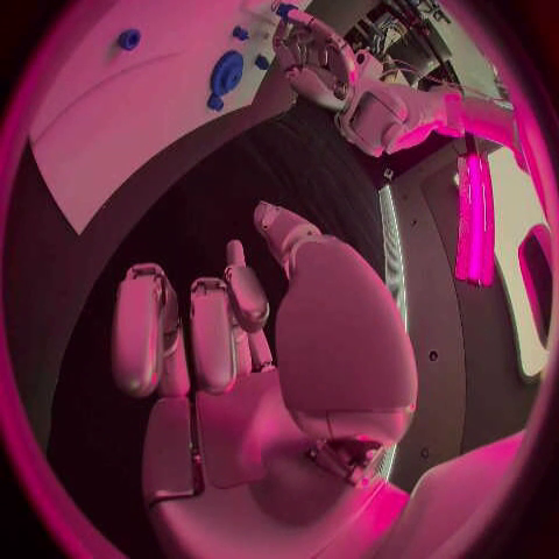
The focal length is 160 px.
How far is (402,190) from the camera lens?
193.7 cm

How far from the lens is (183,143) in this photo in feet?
0.649

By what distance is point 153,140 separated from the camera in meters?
0.132

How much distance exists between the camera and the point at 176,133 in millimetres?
162

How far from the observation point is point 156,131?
127mm

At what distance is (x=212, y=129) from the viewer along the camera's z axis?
0.247 metres

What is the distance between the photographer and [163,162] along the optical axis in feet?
0.604

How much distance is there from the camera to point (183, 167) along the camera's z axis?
9.70 inches

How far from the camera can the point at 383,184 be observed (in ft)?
7.532
